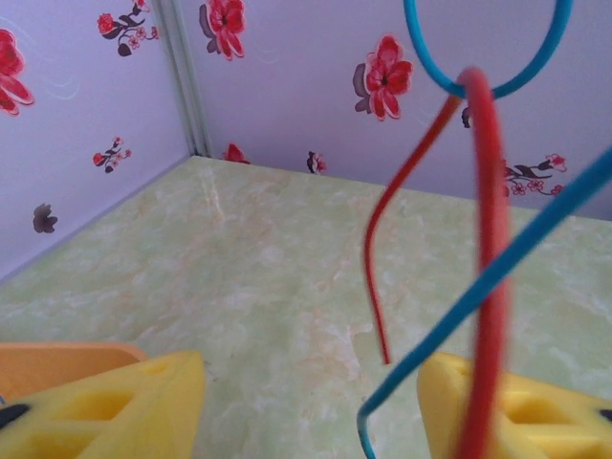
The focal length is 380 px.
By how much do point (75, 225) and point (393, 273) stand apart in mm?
460

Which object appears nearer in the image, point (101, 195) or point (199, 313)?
point (199, 313)

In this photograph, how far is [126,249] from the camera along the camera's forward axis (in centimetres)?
47.9

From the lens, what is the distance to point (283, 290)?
40.3 centimetres

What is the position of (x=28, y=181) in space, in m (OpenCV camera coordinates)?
(-0.360, -0.062, 0.482)

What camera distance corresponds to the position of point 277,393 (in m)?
0.308

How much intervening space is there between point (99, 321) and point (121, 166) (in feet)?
1.020

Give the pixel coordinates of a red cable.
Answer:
[488,240]

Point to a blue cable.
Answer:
(497, 277)

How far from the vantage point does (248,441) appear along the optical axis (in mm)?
279

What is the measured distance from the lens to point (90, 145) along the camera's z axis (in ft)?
1.804

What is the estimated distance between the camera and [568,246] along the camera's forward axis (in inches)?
16.92

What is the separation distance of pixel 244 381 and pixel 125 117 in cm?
47.7

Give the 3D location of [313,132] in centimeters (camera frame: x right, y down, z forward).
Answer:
(1.2, -16.6, 64.6)

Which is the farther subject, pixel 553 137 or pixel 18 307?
pixel 553 137

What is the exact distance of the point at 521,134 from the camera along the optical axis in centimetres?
51.4

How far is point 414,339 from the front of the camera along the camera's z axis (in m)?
0.342

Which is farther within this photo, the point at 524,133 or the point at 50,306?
the point at 524,133

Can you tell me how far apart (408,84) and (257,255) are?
0.329 metres
